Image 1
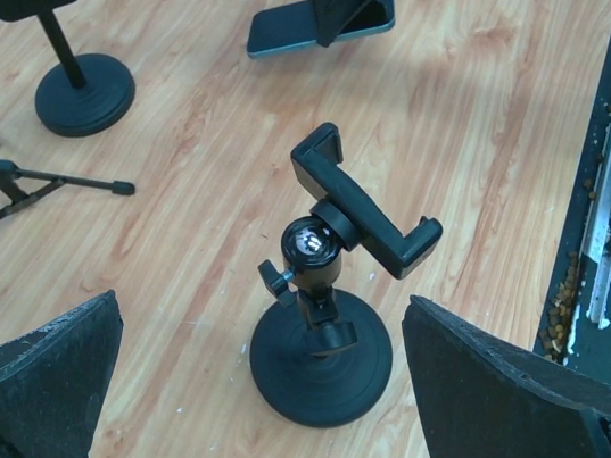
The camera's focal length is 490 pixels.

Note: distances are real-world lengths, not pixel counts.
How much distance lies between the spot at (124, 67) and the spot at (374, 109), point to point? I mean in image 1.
about 28.2 cm
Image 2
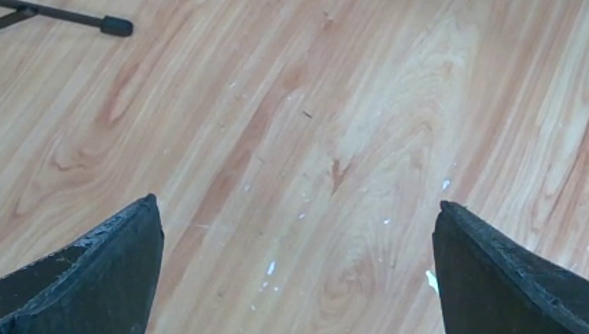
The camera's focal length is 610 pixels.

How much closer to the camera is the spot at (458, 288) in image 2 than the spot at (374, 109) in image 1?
39.1 cm
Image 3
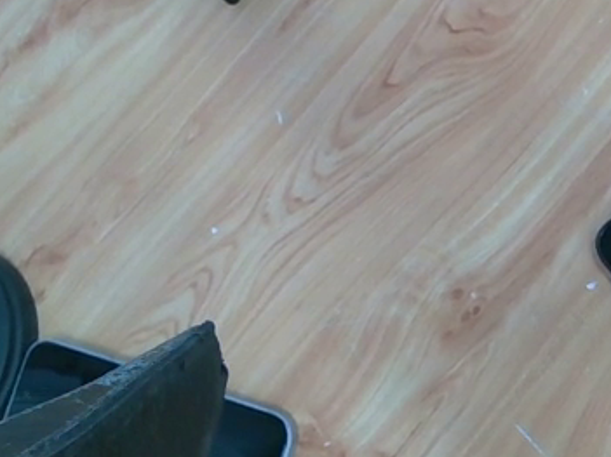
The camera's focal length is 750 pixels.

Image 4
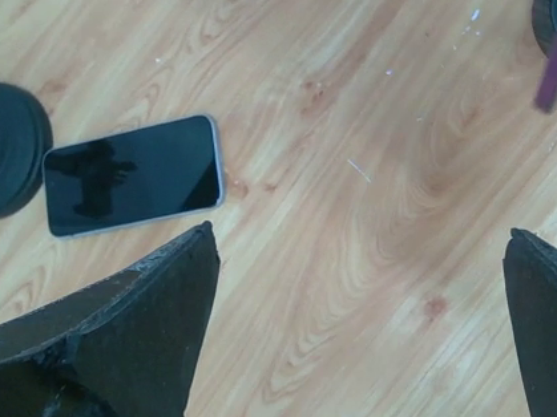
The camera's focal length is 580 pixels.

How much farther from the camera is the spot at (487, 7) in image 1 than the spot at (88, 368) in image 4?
49.9 cm
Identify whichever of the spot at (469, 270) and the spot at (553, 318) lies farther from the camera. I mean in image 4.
the spot at (469, 270)
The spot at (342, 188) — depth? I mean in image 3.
about 36.3 cm
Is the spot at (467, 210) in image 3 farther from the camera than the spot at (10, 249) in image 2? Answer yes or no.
no
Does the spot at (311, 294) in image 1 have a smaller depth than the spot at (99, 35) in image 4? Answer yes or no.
yes
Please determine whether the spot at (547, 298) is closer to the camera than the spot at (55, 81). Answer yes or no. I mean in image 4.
yes
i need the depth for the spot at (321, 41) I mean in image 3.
about 38.9 cm
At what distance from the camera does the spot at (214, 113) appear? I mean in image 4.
about 43.7 cm
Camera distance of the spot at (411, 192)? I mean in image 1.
about 47.0 cm
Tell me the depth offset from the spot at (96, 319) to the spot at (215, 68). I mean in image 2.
about 32.7 cm
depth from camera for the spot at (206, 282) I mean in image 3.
about 38.0 cm
